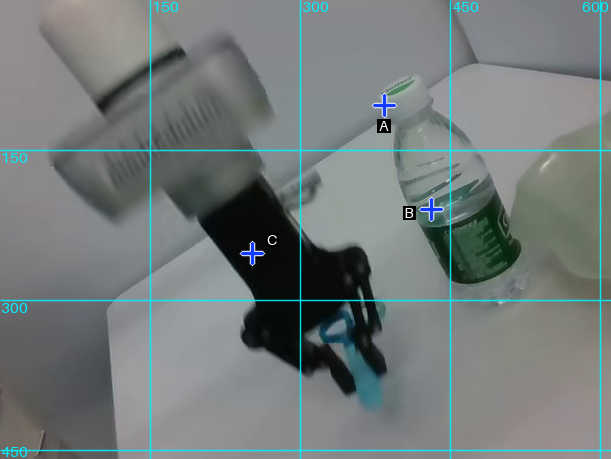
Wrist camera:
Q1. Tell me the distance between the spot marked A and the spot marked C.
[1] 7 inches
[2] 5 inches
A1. 2

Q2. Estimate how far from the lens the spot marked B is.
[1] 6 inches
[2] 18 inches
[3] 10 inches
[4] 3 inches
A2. 2

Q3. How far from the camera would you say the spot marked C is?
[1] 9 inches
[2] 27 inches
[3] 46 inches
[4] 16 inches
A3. 4

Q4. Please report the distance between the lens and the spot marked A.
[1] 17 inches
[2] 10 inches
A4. 1

